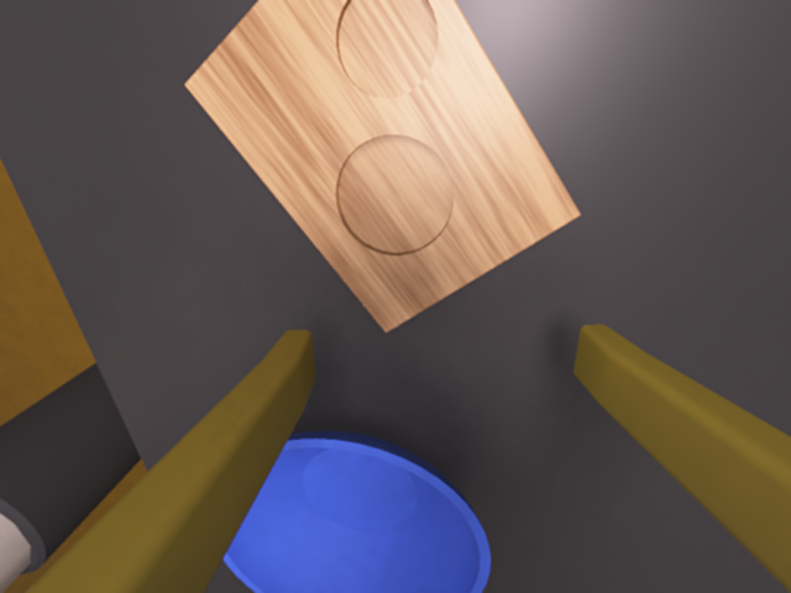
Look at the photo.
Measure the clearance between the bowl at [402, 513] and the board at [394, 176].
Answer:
approx. 1.7 inches
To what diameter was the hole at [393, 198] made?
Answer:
approx. 1.6 inches
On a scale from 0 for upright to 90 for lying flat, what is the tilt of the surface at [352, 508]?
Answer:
approx. 90°
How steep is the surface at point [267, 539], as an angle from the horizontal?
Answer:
approx. 46°
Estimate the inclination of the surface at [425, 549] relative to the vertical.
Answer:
approx. 50°
